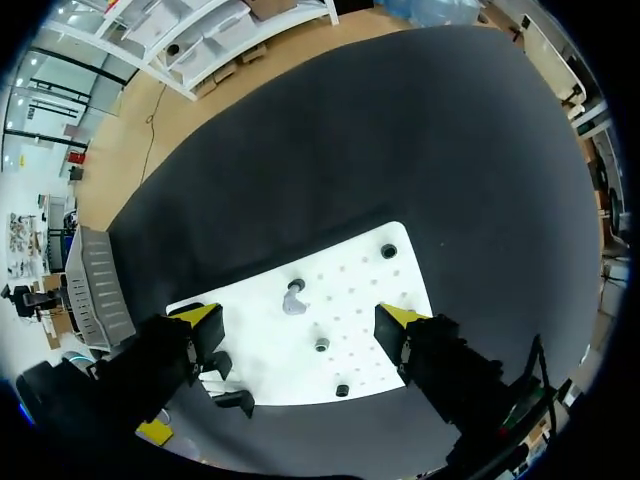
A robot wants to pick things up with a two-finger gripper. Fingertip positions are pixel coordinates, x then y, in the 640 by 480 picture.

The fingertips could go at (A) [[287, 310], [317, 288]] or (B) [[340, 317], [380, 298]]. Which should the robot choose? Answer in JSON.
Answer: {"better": "A", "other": "misses"}

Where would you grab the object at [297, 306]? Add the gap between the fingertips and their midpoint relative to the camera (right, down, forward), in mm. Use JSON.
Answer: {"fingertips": [[281, 303], [316, 285]], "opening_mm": 36, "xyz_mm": [-7, 51, 171]}

